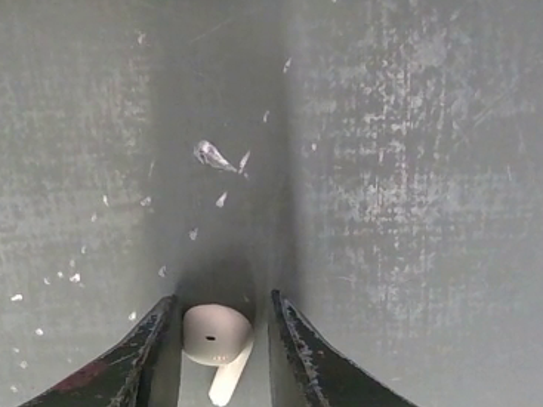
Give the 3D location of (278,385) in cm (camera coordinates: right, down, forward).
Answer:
(0.1, 3.5, 11.1)

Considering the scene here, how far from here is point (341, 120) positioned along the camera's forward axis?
134mm

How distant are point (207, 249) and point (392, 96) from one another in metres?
0.057

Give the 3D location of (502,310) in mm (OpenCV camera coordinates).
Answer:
(60, 28, 153)

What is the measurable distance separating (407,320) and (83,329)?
8.6 centimetres

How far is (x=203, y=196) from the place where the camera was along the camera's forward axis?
14.0 cm

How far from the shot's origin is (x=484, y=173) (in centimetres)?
14.0

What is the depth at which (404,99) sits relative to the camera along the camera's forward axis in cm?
13.3

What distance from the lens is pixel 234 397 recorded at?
16.0 centimetres

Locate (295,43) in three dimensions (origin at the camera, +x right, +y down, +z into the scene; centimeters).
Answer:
(0.5, -3.5, 12.8)

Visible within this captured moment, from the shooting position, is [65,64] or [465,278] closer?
[65,64]

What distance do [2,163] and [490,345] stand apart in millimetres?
133

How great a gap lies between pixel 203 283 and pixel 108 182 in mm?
35

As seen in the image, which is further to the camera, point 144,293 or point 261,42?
point 144,293

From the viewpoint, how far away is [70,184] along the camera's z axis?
0.451 ft

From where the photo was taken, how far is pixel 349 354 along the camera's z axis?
0.156 m

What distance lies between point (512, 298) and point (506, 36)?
0.066 meters

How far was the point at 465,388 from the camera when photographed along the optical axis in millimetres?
161

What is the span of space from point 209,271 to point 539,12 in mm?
95

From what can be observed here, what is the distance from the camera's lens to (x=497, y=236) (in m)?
0.145
